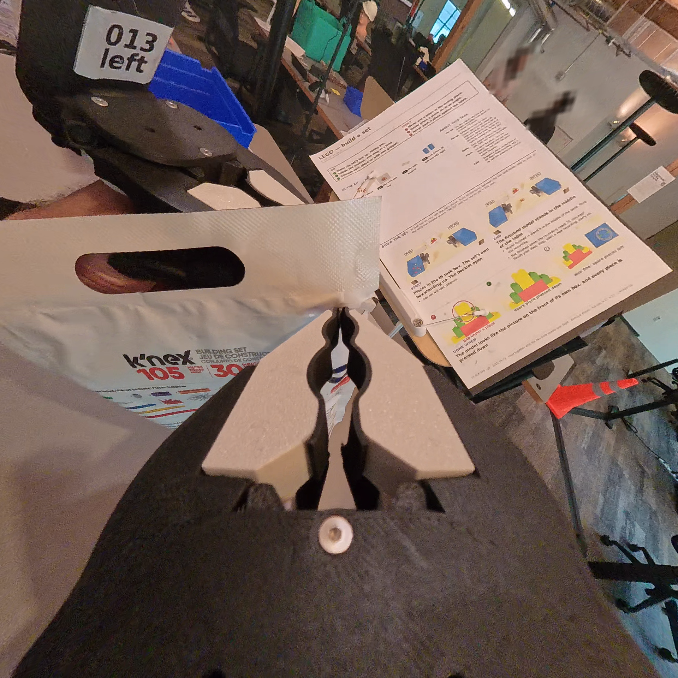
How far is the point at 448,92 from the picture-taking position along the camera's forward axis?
449 millimetres

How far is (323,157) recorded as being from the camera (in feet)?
1.529

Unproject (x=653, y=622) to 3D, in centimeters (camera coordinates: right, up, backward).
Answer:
(217.8, -196.1, -196.8)

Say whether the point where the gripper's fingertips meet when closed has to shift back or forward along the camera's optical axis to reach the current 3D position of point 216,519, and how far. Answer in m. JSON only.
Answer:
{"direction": "back", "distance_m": 0.101}

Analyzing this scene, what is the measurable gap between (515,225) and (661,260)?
0.170 m

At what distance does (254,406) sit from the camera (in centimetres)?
7.9

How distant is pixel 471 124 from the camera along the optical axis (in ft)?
1.415

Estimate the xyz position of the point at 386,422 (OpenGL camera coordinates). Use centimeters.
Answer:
(1.3, -2.2, -7.5)

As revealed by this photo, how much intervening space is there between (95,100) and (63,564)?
0.345m

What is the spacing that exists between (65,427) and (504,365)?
0.495 m

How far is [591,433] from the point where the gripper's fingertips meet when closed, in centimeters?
399.3

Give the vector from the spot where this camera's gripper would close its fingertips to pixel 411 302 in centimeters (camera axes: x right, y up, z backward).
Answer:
(9.6, 3.3, -22.7)

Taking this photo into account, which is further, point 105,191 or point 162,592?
point 105,191

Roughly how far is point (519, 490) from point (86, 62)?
212 mm

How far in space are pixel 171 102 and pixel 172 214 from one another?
0.099 metres

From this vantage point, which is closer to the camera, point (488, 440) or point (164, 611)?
point (164, 611)

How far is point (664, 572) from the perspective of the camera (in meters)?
1.513

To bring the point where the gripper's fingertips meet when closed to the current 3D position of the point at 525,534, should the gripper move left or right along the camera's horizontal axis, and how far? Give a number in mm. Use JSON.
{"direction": "right", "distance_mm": 34}

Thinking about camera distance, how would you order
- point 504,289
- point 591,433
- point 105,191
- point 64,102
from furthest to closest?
1. point 591,433
2. point 504,289
3. point 105,191
4. point 64,102

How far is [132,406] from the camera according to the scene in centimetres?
18.2

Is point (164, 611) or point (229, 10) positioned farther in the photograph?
point (229, 10)

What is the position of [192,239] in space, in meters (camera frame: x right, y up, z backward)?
(-0.056, 0.038, -0.110)

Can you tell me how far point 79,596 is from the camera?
45 mm

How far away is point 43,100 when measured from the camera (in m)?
0.127

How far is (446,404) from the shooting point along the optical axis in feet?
0.265

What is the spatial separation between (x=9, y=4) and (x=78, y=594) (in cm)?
109.5

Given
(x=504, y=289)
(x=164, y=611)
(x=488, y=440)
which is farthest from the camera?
(x=504, y=289)
